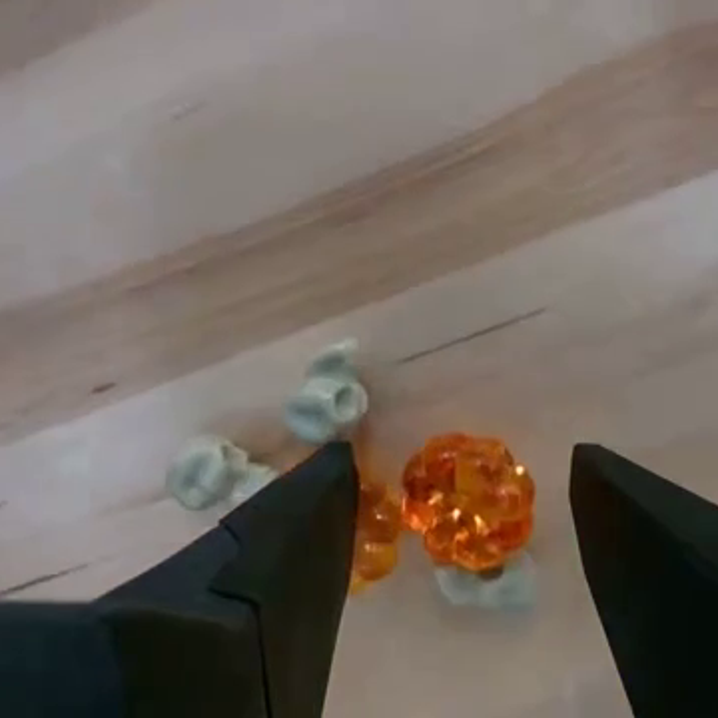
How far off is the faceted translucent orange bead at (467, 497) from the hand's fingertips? about 0.004 m
